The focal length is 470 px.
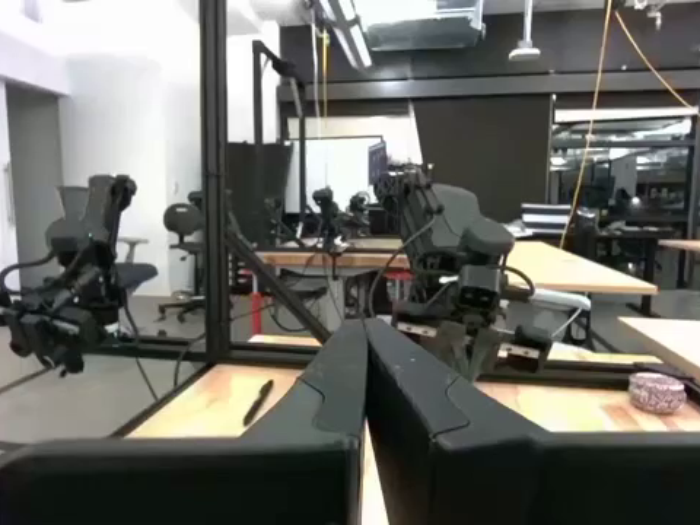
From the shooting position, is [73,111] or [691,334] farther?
[73,111]

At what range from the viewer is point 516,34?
4.478 m

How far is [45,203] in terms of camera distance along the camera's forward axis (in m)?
3.997

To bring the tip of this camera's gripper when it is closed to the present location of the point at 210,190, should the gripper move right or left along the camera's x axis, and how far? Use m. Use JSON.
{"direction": "left", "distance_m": 0.231}

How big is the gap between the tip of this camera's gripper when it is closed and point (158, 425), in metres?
0.553

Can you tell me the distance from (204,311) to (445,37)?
4296 millimetres

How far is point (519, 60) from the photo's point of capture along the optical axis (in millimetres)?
4483

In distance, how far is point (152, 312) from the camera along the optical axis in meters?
3.465

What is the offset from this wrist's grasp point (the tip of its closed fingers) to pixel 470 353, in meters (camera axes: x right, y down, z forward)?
(0.132, 0.088, 0.445)

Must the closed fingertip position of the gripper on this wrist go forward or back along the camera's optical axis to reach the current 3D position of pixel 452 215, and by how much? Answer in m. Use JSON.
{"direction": "forward", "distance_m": 0.647}

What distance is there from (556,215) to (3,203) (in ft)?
14.216

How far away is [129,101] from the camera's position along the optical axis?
4.007 meters

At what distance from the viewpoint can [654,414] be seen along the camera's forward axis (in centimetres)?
63.4

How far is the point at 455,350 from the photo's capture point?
0.552 m

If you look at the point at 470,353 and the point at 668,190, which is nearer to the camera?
the point at 470,353

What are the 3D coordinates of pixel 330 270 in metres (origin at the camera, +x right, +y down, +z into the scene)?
(-0.094, 0.036, 2.200)

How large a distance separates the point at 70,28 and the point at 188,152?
1.457 m

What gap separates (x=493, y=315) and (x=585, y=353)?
416 mm

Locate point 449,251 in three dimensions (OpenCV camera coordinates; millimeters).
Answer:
(137, -15, 663)

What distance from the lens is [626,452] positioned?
0.037 m

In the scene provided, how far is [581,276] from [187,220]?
2555 mm

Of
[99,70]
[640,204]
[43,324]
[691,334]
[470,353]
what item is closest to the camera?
[470,353]

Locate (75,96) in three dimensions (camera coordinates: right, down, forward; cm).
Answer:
(-243.5, -146.5, 406.2)

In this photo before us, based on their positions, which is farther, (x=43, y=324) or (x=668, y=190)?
(x=668, y=190)

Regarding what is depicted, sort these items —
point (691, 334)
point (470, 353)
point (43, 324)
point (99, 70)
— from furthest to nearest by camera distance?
point (99, 70), point (691, 334), point (43, 324), point (470, 353)

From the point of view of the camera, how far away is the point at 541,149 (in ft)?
14.166

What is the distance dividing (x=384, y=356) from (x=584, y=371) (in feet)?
2.507
